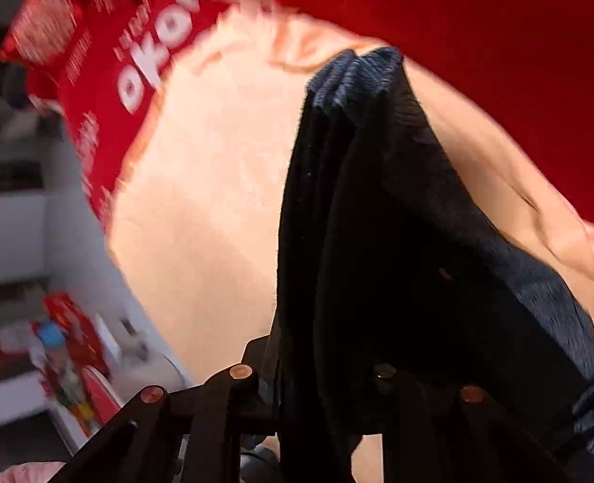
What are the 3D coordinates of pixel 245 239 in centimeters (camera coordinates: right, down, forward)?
(-5.0, -0.2, 28.2)

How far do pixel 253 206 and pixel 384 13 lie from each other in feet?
0.69

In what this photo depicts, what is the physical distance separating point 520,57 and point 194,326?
41.8 centimetres

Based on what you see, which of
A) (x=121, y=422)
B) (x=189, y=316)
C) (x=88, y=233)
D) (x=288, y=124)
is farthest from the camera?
(x=88, y=233)

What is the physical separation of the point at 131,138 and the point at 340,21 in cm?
35.2

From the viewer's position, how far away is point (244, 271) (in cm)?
28.7

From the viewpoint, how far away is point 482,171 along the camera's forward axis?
0.16 m

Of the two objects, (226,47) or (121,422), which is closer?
(121,422)

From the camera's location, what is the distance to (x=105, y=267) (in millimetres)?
1367

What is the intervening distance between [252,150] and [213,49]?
153 mm

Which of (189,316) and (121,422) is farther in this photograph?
(189,316)

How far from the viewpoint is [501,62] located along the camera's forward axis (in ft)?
0.45

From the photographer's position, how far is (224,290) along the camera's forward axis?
0.30 meters

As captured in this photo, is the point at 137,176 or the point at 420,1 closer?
the point at 420,1

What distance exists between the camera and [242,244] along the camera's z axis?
284 mm

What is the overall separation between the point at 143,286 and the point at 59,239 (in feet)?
6.69

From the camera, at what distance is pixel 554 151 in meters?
0.14

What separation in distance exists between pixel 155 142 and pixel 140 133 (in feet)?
0.17

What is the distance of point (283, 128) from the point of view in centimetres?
25.2

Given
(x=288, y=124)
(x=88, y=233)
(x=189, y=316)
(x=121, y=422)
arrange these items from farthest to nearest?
1. (x=88, y=233)
2. (x=189, y=316)
3. (x=288, y=124)
4. (x=121, y=422)

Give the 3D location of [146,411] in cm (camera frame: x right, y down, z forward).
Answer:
(-3.6, 4.0, 5.4)

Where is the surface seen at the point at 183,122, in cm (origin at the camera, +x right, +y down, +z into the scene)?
(-13.9, -14.4, 31.6)

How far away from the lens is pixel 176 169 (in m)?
0.33
